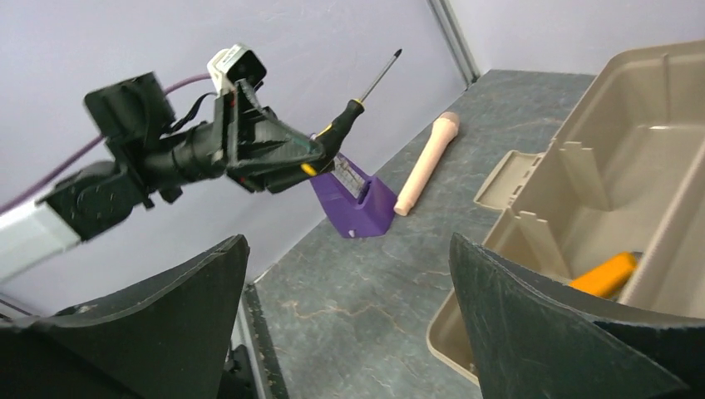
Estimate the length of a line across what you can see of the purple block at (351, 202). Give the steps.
True span: about 11.6 cm
Endpoints: (330, 221), (378, 180)
Apparent span = sqrt((378 - 330)^2 + (221 - 180)^2) = 63 px
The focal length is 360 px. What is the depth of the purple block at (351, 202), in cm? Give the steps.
Distance = focal length * true span / apparent span = 360 * 11.6 / 63 = 66.3 cm
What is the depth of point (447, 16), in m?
0.77
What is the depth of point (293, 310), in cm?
61.8
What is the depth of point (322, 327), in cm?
55.3
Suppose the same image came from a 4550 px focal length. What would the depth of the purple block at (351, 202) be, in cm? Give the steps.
Distance = focal length * true span / apparent span = 4550 * 11.6 / 63 = 837.8 cm
